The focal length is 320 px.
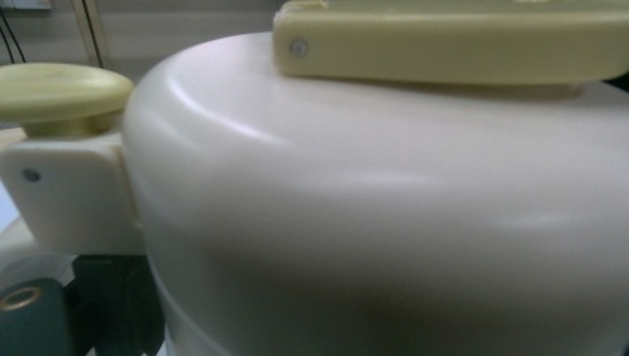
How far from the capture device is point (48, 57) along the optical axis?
1.046 metres

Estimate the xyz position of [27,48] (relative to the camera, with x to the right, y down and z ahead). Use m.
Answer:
(-0.898, -0.406, 1.003)

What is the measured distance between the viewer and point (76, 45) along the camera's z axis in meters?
1.079

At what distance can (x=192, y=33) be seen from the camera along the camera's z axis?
127.1cm

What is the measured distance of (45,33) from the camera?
101.1cm

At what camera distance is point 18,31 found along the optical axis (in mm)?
971

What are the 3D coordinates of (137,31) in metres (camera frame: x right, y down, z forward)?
(-0.647, -0.536, 1.172)

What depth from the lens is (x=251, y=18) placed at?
1349 mm

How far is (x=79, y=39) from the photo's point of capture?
1074 mm

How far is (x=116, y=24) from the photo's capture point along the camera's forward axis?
3.687 feet

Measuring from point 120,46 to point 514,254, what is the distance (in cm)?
142.5

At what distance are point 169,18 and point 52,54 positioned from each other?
0.403 m

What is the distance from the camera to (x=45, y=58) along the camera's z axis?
3.422ft

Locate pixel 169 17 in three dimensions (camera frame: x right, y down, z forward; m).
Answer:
(-0.541, -0.606, 1.204)
